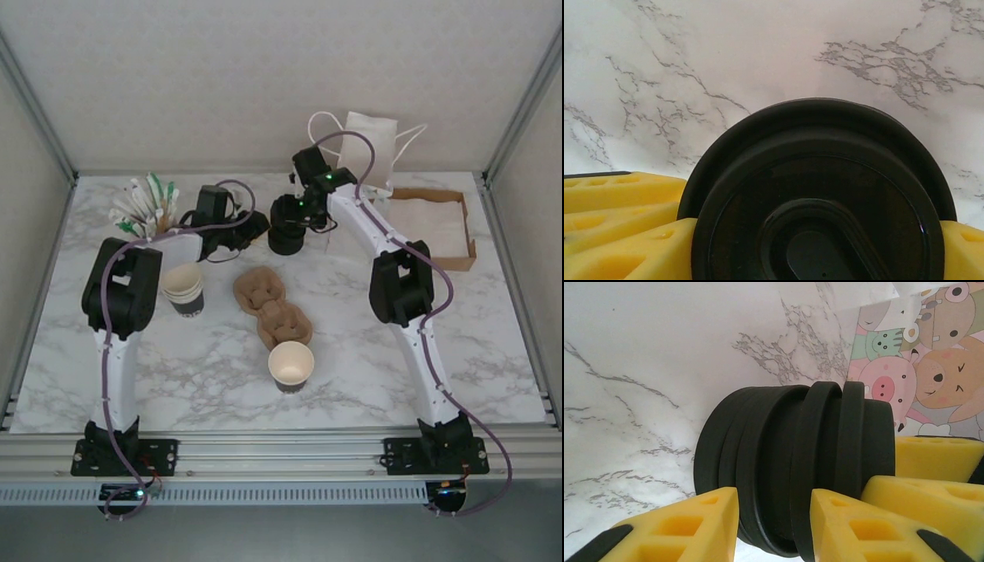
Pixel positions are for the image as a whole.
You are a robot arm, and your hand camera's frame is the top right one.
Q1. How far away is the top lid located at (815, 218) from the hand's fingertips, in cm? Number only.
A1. 1.4

